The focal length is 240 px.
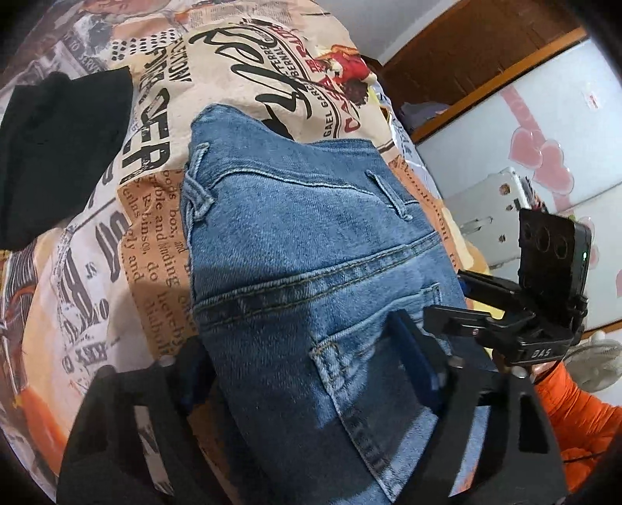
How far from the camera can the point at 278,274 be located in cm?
8.4

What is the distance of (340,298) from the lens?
0.10m

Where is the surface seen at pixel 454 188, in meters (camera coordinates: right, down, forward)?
(0.848, -0.367, 1.208)

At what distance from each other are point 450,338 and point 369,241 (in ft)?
0.25

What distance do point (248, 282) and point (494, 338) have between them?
0.13 meters

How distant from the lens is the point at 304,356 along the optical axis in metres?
0.08

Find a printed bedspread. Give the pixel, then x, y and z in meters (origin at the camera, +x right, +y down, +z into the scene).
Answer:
(155, 163), at (-0.103, -0.057, 0.125)

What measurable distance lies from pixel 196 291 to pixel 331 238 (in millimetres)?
61

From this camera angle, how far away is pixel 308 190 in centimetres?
11.2

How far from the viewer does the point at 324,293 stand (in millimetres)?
91

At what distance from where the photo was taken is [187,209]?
9.1 cm

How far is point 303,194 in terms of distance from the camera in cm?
10.9

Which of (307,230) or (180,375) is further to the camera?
(307,230)

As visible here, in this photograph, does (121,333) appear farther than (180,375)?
Yes

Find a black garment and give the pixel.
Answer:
[58, 155]

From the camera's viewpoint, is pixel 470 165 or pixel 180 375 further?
pixel 470 165

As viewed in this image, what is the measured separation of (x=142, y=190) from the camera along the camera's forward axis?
122mm

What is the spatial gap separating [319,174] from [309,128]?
0.14m

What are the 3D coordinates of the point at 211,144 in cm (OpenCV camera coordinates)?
(-4.8, -5.1, 9.9)
